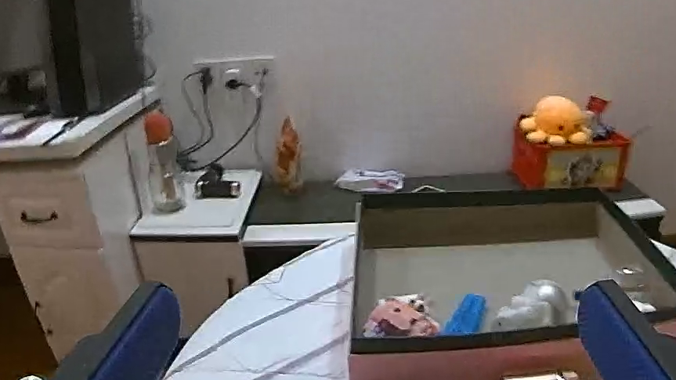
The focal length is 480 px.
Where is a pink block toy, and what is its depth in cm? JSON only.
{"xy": [399, 316], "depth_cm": 33.9}
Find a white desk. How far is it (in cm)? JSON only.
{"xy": [56, 179], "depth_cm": 88.3}
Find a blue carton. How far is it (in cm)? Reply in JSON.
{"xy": [465, 313], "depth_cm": 38.8}
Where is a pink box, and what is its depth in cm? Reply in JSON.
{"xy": [504, 364], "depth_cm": 31.0}
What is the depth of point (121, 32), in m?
1.169
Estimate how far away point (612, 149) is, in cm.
131.4
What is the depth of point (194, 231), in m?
1.125
